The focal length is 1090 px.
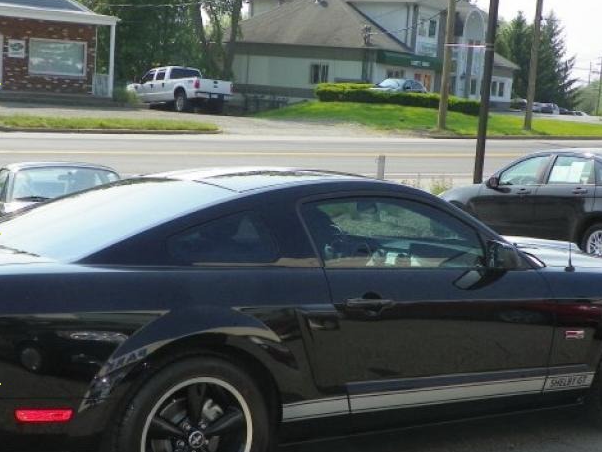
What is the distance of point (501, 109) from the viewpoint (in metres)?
71.5

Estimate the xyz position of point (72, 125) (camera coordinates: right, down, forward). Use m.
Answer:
(-7.79, -3.42, 37.41)

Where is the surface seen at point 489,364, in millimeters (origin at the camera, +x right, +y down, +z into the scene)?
(968, 711, 5590)

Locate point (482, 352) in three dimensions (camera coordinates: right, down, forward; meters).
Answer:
(0.93, 0.64, 5.55)

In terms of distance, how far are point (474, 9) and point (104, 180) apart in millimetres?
64308

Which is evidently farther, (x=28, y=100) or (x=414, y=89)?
(x=414, y=89)

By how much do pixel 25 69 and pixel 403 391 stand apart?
47.2 meters

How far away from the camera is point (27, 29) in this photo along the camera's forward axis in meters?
50.0

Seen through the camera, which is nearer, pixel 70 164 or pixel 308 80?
pixel 70 164

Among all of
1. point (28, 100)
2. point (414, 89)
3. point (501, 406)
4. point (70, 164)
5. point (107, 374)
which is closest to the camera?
point (107, 374)

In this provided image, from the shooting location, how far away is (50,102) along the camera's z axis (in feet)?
158

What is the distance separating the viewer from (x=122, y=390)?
4.47 meters

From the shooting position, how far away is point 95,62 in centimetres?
5309

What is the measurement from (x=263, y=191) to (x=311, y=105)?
164ft

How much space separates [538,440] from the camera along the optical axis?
6.09m

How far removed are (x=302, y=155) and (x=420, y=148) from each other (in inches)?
260

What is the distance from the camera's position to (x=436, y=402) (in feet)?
17.8

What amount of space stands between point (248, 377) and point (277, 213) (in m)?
0.81

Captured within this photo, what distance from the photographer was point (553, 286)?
232 inches

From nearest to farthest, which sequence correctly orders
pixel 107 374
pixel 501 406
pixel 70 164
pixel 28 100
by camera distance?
pixel 107 374 < pixel 501 406 < pixel 70 164 < pixel 28 100

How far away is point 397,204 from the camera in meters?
5.54

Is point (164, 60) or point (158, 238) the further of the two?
point (164, 60)

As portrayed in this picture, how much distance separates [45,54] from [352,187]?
47.6 metres
